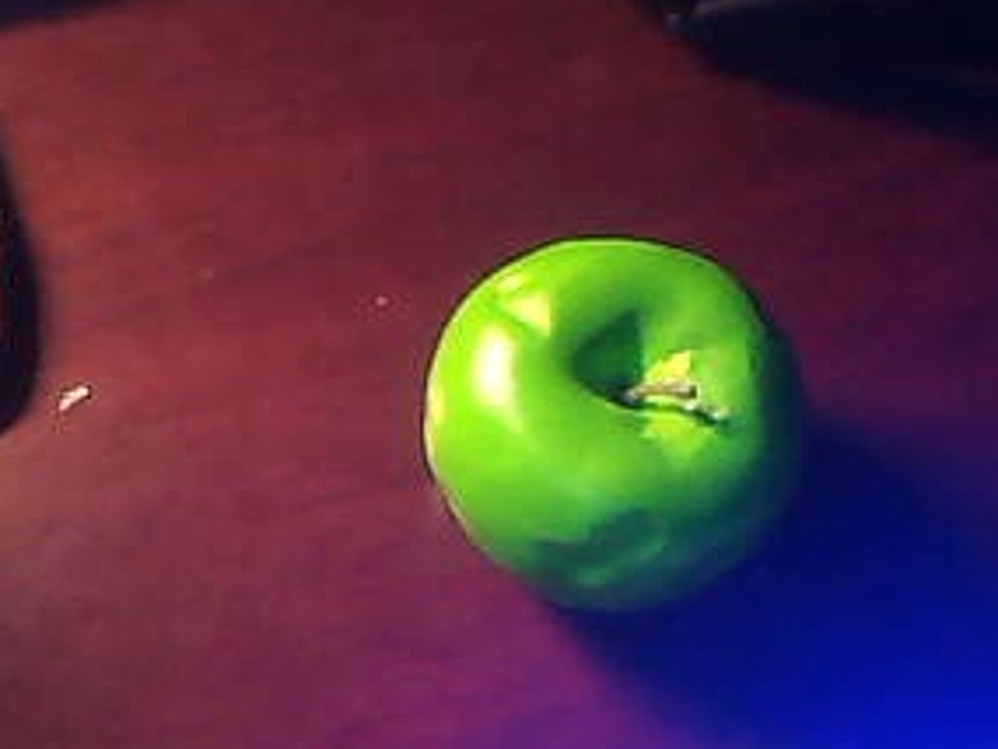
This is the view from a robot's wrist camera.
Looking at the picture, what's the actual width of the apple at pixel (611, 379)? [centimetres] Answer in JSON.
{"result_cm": 7.7}
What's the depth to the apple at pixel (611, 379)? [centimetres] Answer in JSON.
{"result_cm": 31.7}
